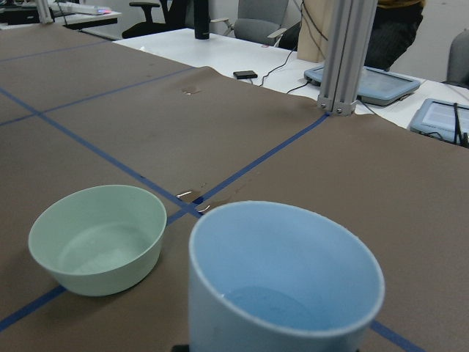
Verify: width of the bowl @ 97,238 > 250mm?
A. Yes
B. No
B
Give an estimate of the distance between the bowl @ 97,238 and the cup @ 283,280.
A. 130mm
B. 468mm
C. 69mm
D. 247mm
D
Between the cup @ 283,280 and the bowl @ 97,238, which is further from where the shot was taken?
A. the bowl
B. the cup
A
